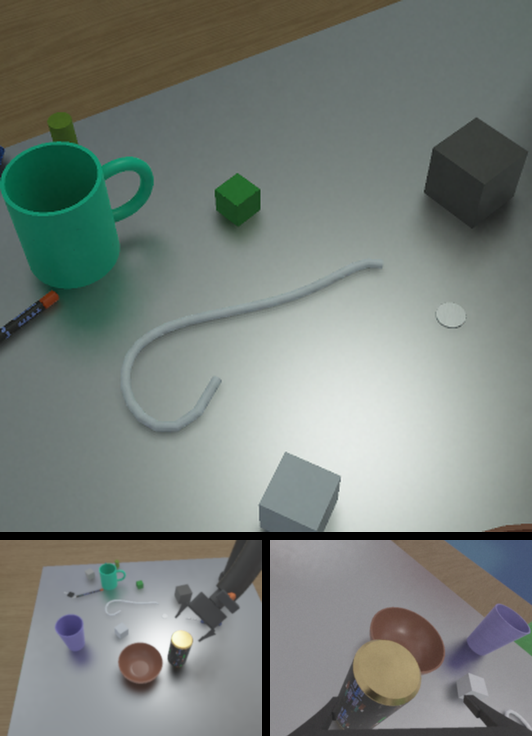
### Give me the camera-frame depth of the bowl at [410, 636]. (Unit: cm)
35.3

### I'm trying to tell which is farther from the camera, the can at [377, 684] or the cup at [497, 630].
cup

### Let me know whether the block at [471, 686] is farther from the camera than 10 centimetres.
Yes

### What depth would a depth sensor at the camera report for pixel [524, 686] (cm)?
43.5

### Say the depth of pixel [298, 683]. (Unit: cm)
21.9

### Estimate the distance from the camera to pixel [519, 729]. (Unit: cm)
7.0

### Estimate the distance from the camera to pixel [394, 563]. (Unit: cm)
56.3

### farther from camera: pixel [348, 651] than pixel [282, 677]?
Yes

